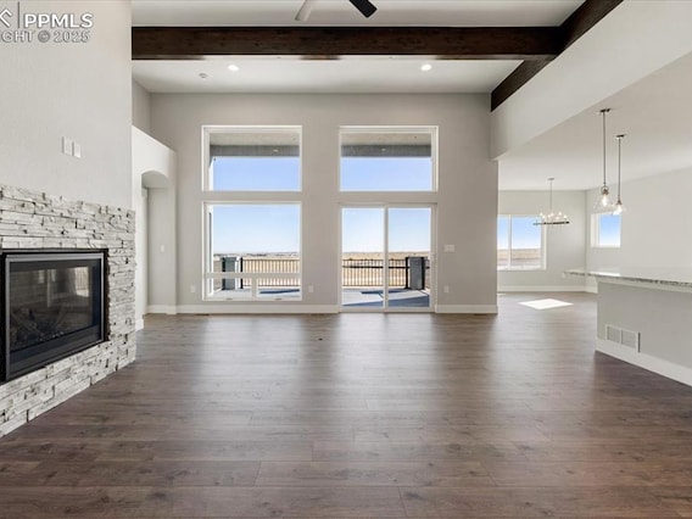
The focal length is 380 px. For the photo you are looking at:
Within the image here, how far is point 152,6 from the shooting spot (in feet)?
14.4

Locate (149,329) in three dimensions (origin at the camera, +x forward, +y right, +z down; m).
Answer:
(5.31, -2.77, 0.99)

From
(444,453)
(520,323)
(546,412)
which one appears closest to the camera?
(444,453)

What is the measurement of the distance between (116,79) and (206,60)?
190 cm

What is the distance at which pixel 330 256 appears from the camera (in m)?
6.81

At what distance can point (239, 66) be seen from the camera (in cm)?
563

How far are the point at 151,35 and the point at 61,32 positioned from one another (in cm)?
226

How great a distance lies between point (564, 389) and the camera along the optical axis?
3151 millimetres

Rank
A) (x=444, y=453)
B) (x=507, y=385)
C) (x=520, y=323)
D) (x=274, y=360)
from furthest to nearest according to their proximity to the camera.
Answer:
(x=520, y=323)
(x=274, y=360)
(x=507, y=385)
(x=444, y=453)

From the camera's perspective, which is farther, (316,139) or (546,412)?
(316,139)

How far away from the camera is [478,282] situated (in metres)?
6.96

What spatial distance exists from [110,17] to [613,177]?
977 centimetres

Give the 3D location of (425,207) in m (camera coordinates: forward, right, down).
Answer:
(7.04, 1.44, -0.94)

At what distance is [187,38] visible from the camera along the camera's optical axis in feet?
15.9

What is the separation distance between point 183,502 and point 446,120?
678cm

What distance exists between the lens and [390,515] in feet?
5.39

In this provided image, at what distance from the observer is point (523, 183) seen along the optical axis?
9.54m

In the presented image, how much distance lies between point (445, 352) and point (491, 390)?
1135mm

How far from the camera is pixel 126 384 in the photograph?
313cm

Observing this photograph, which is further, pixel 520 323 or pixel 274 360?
pixel 520 323

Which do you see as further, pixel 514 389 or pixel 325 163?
pixel 325 163

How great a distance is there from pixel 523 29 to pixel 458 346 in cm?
401

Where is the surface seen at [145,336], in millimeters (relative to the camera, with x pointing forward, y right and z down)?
(4852, -2584, 996)
